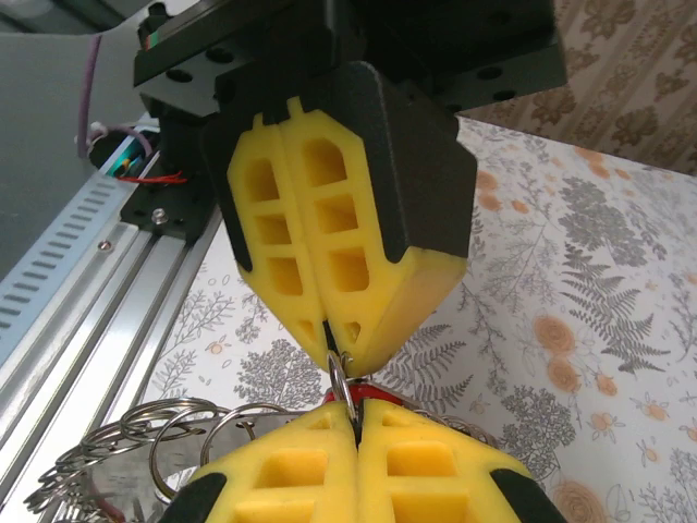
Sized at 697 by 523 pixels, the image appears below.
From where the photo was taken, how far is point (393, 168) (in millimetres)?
81

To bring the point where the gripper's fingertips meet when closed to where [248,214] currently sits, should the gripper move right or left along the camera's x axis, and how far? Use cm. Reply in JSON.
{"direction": "left", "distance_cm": 2.6}

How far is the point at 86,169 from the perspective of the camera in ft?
1.330

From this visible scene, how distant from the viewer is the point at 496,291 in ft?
1.336

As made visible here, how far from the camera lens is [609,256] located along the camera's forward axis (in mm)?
475

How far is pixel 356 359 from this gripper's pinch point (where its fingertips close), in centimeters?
1.5

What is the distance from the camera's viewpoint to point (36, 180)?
0.385m

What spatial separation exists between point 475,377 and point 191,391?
0.709 feet

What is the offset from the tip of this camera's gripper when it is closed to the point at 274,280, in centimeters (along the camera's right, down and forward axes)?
(-2.1, -3.1, 1.5)

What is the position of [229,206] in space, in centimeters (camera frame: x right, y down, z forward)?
(-3.1, -1.4, 10.8)

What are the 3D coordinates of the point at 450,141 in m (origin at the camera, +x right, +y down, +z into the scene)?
(0.024, -0.029, 0.104)

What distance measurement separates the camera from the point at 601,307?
0.420 m

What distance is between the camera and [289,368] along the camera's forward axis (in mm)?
316

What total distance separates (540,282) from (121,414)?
38.0 centimetres

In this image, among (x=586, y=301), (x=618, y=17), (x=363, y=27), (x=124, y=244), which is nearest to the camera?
(x=363, y=27)

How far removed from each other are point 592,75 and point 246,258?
27.71 inches

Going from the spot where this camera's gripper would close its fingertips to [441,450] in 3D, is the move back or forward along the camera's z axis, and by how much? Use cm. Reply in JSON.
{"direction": "back", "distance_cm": 2.3}

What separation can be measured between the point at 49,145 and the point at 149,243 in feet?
0.554

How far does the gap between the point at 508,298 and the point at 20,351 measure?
0.394m

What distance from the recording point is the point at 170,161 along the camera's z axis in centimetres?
40.5

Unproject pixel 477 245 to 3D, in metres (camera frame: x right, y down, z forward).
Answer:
(0.131, -0.016, 0.444)

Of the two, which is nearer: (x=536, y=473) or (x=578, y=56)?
(x=536, y=473)

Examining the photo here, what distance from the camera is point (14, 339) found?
0.953ft

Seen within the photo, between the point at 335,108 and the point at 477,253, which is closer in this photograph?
the point at 335,108

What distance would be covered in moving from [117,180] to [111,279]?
0.392 ft

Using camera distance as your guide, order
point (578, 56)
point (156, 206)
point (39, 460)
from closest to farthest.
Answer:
point (39, 460) < point (156, 206) < point (578, 56)

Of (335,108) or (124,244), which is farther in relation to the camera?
(124,244)
